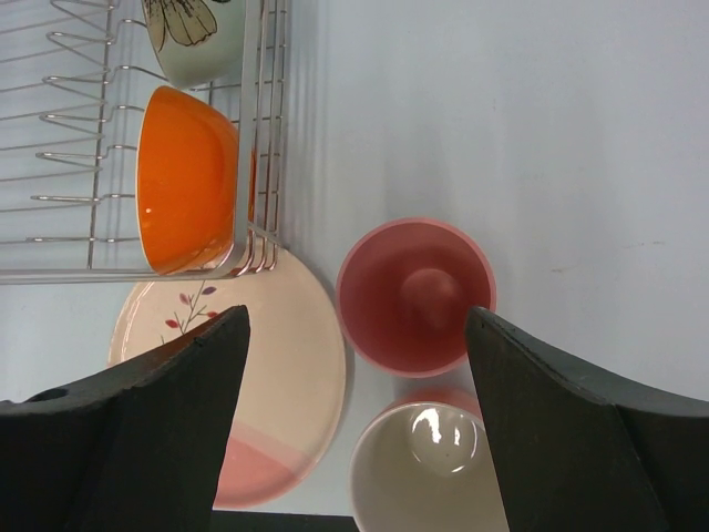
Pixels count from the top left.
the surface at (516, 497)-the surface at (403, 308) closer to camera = surface at (516, 497)
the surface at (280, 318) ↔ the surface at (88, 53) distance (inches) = 12.9
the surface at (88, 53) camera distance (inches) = 16.3
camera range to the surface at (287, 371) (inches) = 12.9
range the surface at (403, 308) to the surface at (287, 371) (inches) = 4.0
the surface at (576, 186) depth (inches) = 11.5
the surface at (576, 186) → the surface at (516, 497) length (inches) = 9.7
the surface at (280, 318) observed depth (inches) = 13.2
